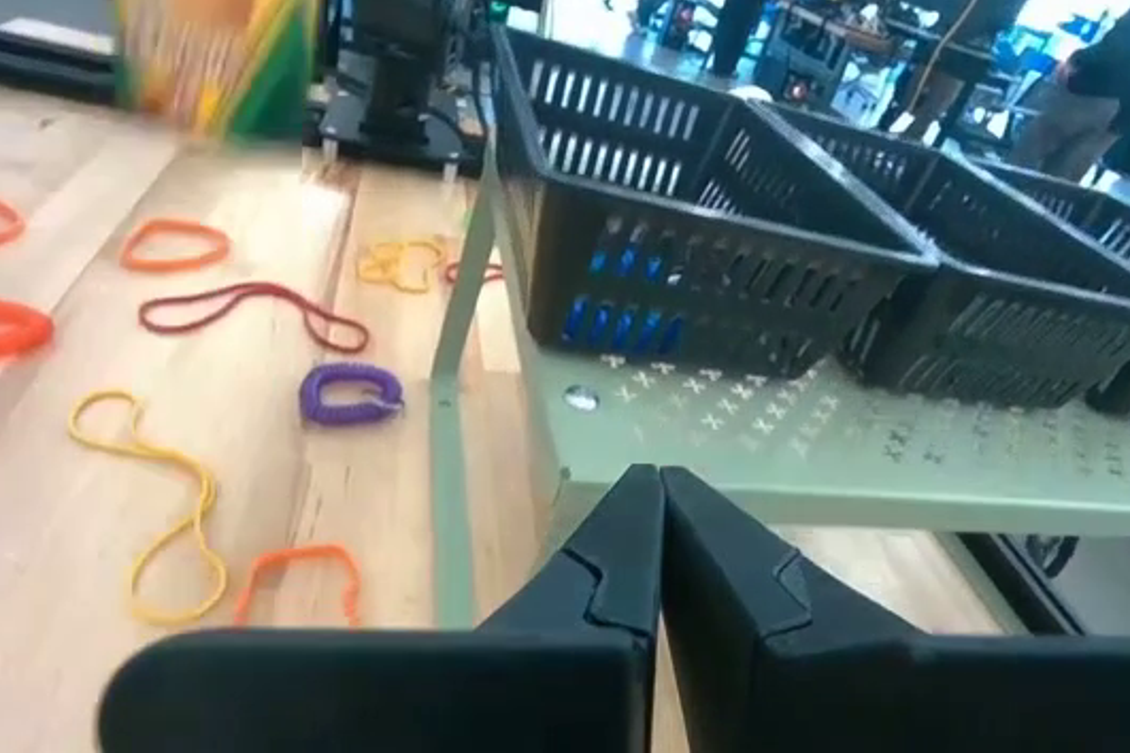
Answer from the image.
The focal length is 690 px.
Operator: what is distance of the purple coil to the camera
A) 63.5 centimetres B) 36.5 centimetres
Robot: B) 36.5 centimetres
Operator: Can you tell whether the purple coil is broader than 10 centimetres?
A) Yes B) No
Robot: B) No
